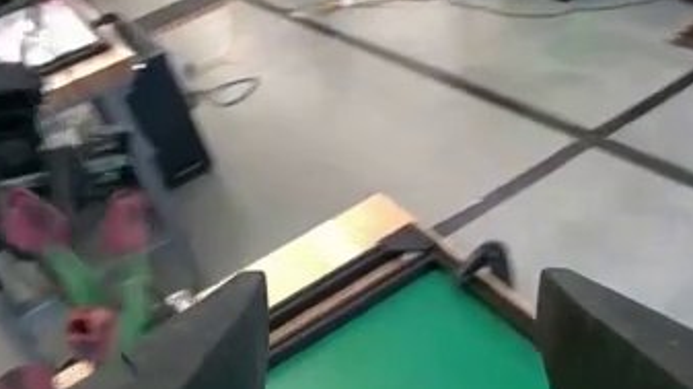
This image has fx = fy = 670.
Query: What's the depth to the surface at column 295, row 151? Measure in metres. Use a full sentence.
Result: The surface at column 295, row 151 sits 2.84 m from the camera.
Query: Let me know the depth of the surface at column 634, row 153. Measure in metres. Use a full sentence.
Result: The camera sees the surface at column 634, row 153 at a depth of 2.27 m.
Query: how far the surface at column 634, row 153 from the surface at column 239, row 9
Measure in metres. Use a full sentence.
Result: The distance of the surface at column 634, row 153 from the surface at column 239, row 9 is about 3.08 m.
